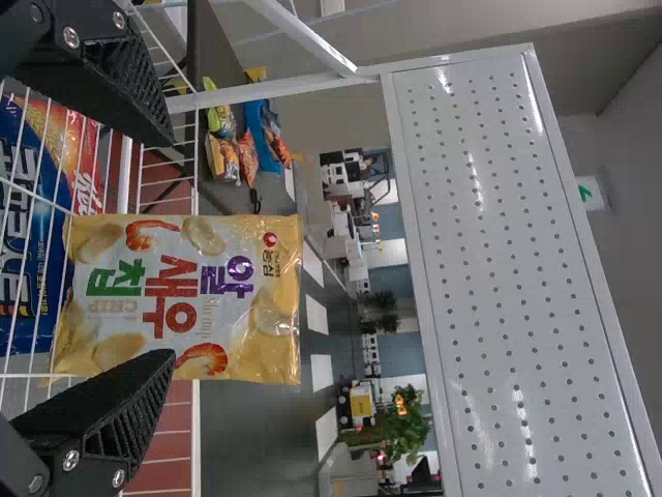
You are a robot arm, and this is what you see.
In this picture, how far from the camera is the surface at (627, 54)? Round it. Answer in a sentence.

The scene depth at the surface at (627, 54) is 7 ft.

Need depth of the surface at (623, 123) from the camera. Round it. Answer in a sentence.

Measured from the camera, the surface at (623, 123) is 8 ft away.

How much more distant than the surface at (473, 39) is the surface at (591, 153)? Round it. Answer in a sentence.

The surface at (591, 153) sits deeper in the scene than the surface at (473, 39), by 2 ft.

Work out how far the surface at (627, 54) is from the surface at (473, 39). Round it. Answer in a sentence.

From the surface at (627, 54) to the surface at (473, 39) it is 3 ft.

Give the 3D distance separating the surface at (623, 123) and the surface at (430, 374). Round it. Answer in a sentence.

Measured in 3D, the distance from the surface at (623, 123) to the surface at (430, 374) is 9 ft.

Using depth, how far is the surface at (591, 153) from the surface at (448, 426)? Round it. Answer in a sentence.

The vector from the surface at (591, 153) to the surface at (448, 426) has a length of 9 ft.

